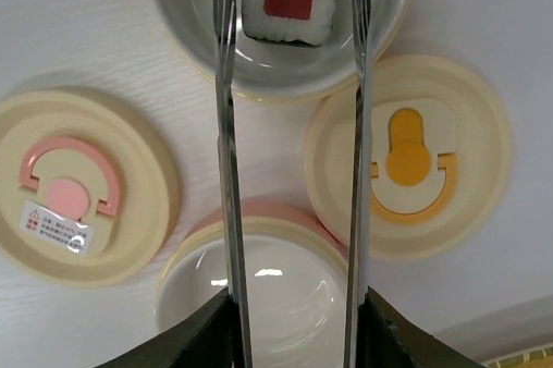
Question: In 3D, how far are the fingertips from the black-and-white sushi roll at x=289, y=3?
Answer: 0.128 meters

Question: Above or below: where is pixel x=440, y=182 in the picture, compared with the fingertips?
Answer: Above

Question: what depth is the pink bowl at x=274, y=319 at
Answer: 0.275 meters

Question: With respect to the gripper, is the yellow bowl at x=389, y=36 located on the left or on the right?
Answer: Right

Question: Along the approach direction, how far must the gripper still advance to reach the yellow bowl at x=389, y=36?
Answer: 0.098 meters

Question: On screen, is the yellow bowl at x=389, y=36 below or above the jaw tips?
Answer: Above

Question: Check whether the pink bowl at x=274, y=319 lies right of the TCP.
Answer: No

